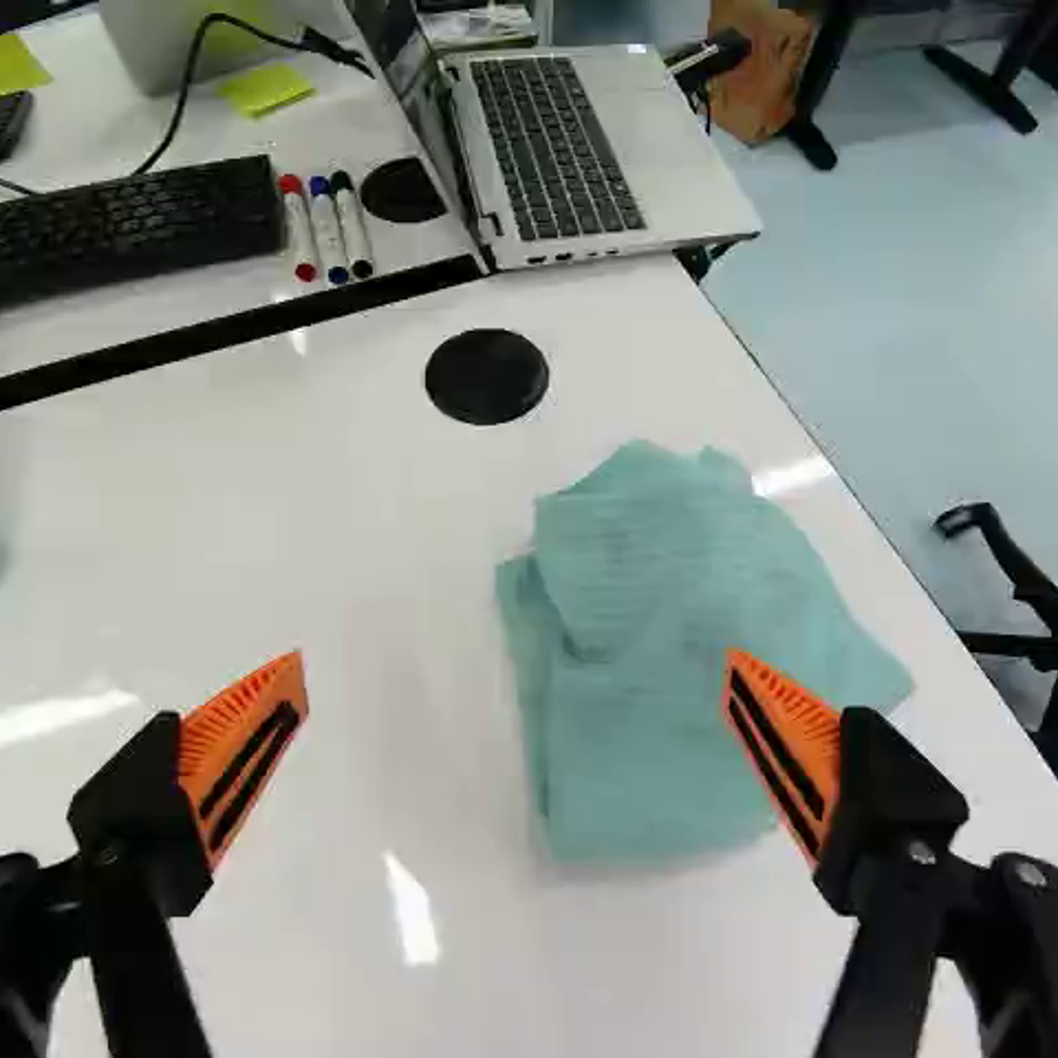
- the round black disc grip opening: 9 cm
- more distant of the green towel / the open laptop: The open laptop
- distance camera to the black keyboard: 40 cm
